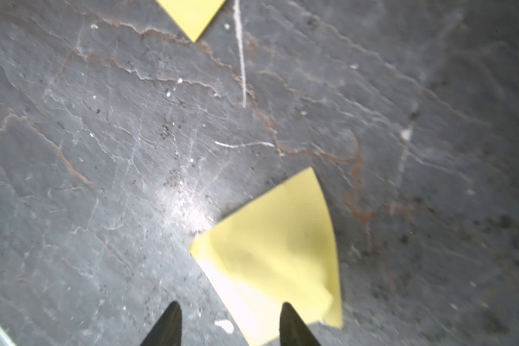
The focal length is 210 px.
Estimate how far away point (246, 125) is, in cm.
11.2
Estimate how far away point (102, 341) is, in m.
0.170
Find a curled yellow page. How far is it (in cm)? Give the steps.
Pixel: (266, 256)
Edges: (247, 204), (318, 321)
Size in the image = sqrt((318 - 247)^2 + (321 - 204)^2) = 137 px
True size ≈ 7.4 cm
Depth = focal length * true size / size in the image = 210 * 7.4 / 137 = 11.3 cm
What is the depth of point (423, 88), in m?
0.091
